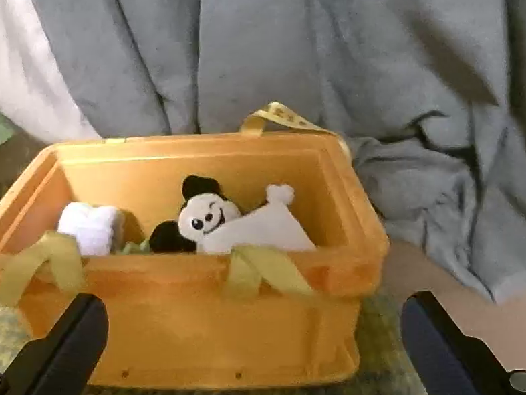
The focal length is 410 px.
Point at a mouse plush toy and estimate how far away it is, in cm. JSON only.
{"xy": [207, 210], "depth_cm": 36.5}
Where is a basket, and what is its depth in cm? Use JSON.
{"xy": [178, 331], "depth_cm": 27.6}
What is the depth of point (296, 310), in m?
0.268
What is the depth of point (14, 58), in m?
0.451
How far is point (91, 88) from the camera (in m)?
0.438
